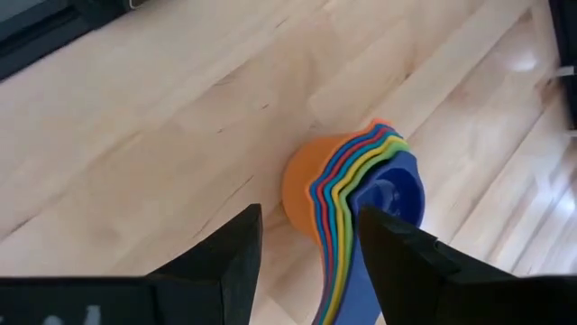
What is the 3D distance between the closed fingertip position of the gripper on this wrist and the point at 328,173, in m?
0.06

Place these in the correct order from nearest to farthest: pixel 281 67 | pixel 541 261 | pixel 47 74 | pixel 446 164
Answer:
pixel 47 74, pixel 281 67, pixel 446 164, pixel 541 261

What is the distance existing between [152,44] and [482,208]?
38.4 cm

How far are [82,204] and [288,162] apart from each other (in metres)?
0.13

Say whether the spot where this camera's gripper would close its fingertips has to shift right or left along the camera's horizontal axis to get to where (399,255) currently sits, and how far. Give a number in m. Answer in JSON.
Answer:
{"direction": "right", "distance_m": 0.019}

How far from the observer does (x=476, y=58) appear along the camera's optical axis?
315mm

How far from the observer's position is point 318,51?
0.22m

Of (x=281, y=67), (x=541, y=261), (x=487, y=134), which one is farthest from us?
(x=541, y=261)

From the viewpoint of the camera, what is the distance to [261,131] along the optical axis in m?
0.20

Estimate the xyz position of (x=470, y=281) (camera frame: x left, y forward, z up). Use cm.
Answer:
(-3.4, 5.4, -2.2)

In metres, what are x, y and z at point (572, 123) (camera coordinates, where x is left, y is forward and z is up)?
(-0.442, 0.448, 0.063)

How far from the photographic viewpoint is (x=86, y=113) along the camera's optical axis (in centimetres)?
15.3

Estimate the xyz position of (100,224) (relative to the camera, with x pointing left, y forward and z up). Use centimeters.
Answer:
(10.4, 16.2, -3.3)

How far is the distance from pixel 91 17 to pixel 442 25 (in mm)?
292

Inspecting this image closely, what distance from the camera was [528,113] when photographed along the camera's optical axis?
1.253 ft

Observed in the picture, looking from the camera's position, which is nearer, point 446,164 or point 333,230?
point 333,230

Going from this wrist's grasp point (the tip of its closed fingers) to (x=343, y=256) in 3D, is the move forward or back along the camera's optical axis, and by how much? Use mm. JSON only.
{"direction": "forward", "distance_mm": 51}

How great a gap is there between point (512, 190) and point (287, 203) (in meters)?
0.35

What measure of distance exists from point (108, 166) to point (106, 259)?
0.05 metres

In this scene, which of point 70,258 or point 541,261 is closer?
point 70,258

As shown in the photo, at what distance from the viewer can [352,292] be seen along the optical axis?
16.1 centimetres

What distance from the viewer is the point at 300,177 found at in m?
0.18

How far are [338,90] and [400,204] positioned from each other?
3.94 inches

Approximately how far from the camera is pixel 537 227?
1.407 ft

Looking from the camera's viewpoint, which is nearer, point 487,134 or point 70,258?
point 70,258

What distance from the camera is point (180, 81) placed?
0.572 ft

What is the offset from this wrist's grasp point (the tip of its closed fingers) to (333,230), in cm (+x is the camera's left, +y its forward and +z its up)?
(-1.5, 5.2, -1.8)
